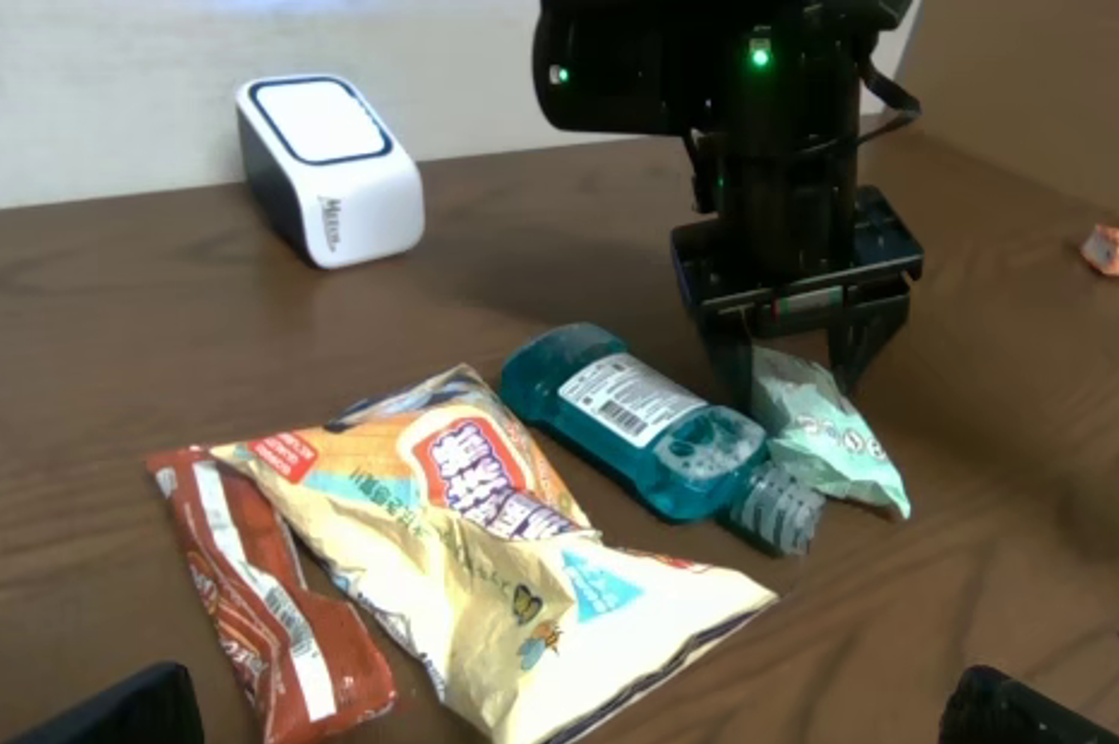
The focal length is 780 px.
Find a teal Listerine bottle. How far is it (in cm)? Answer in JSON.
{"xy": [680, 445], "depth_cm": 36.6}
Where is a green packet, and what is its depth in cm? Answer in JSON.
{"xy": [824, 445], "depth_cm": 37.8}
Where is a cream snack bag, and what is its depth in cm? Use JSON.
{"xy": [551, 622], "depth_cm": 24.5}
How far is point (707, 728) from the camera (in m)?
0.296
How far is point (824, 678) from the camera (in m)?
0.321
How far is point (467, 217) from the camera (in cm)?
61.0
